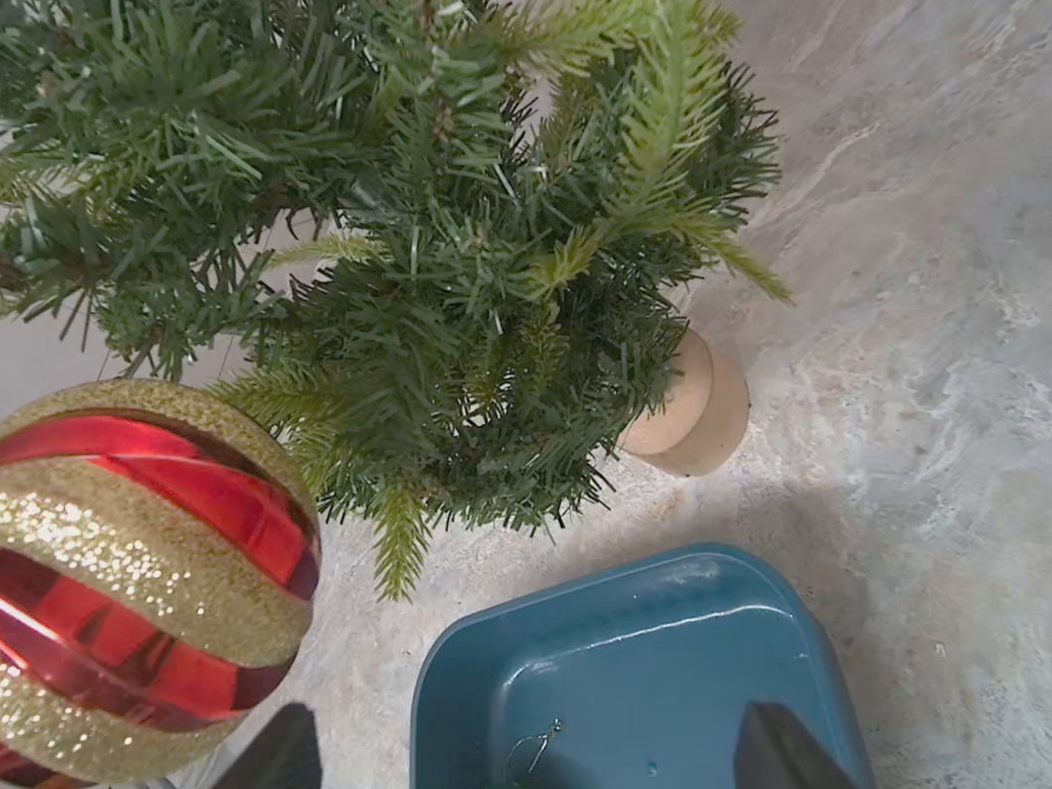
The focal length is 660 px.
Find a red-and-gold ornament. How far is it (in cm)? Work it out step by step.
Position in the image: (104, 561)
Opposite edges: (7, 418), (205, 753)
Size in the image = √((205 - 7)² + (753 - 418)²) = 389 px
True size ≈ 8.1 cm
Distance from the camera = focal length · true size / size in the image = 660 · 8.1 / 389 = 13.7 cm
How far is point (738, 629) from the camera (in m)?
0.356
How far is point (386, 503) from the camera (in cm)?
24.2
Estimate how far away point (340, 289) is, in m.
0.215
